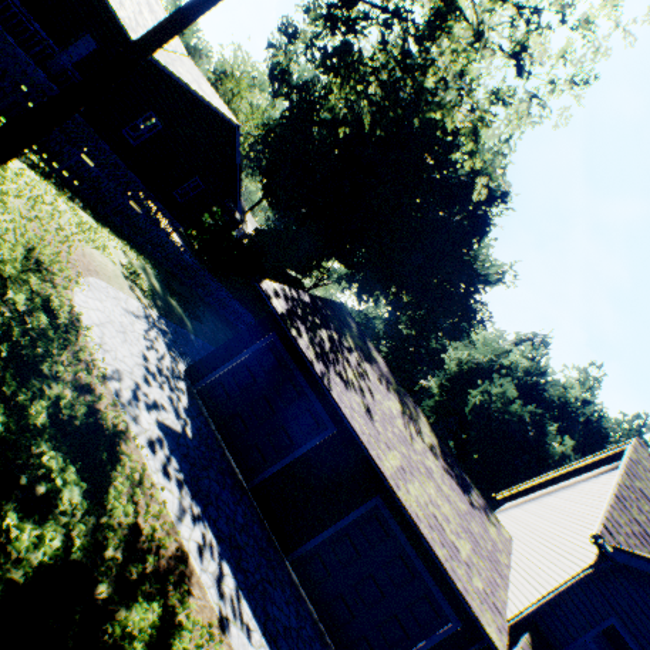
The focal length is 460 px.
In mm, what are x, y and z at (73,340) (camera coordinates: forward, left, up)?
(8400, 4781, -305)

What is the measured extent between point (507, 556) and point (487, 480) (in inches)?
1153

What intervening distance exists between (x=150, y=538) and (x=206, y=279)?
1827 cm

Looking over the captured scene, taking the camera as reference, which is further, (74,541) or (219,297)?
(219,297)

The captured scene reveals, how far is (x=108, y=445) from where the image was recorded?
737cm

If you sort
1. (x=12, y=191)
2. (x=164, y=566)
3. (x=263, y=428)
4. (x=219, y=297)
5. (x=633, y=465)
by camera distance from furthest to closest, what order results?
(x=219, y=297), (x=633, y=465), (x=263, y=428), (x=12, y=191), (x=164, y=566)

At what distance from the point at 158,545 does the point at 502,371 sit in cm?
4585

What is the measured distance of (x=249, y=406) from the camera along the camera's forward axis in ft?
44.0

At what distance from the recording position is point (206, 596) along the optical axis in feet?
24.7

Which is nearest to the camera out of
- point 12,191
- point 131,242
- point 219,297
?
point 12,191

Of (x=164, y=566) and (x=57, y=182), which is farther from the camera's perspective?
(x=57, y=182)

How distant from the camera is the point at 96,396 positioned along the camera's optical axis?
7997mm

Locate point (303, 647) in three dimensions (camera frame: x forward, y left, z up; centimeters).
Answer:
(981, 48, -696)

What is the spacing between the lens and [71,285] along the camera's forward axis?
1007cm

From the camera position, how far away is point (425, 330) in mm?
45113

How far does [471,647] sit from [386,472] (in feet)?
14.8

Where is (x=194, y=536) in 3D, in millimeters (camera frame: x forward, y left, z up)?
(8330, 2439, -3929)

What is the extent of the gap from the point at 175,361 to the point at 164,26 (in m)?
8.81

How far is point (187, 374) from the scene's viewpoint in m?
13.9

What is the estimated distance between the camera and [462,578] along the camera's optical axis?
10.8 meters

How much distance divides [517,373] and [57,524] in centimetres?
4989

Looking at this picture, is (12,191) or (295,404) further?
(295,404)

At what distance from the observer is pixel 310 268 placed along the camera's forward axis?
43710mm
